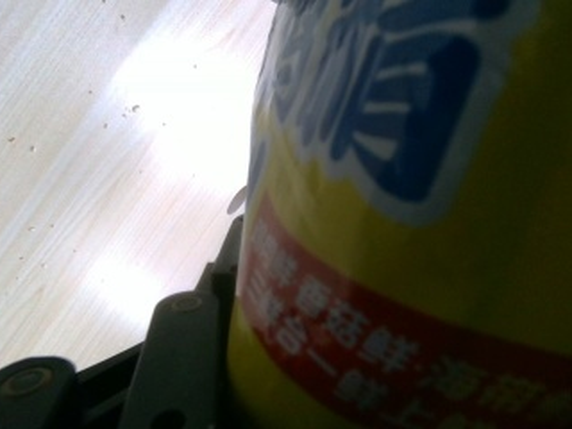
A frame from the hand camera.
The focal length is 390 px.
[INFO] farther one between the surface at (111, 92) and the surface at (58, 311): The surface at (58, 311).
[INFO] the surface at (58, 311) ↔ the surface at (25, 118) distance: 0.207m.
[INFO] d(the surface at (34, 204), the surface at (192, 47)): 0.145m.
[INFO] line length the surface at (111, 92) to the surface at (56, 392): 0.210m.
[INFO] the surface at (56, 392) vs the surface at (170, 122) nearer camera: The surface at (56, 392).
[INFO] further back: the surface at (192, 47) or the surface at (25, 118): The surface at (192, 47).
